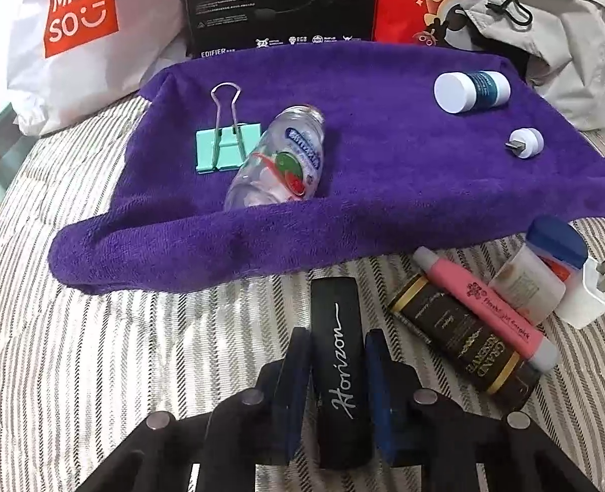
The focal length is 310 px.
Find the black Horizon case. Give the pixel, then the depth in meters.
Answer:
(342, 363), 0.105 meters

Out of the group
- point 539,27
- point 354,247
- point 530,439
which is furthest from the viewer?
point 539,27

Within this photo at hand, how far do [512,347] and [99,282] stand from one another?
186 mm

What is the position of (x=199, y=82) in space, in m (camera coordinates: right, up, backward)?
(-0.093, 0.142, -0.233)

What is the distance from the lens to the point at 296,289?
0.142 metres

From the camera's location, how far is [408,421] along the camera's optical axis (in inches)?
2.57

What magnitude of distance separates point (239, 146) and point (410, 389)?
15.8 centimetres

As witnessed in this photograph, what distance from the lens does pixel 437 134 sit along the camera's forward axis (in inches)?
8.07

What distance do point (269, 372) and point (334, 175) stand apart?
12.2cm

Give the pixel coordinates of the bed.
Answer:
(140, 363)

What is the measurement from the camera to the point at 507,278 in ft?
0.380

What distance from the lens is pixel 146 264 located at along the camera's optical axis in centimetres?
11.5

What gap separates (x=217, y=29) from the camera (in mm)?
276

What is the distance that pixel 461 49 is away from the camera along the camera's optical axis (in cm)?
29.1

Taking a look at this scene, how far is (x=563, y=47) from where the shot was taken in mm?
186

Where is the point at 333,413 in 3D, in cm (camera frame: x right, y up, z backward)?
(0.9, -5.7, -9.5)

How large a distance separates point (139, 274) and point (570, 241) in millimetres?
200

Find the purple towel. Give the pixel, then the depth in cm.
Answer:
(392, 191), 12.5 cm

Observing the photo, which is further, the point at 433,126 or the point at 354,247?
the point at 433,126

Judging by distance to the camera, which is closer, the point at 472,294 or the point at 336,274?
the point at 472,294
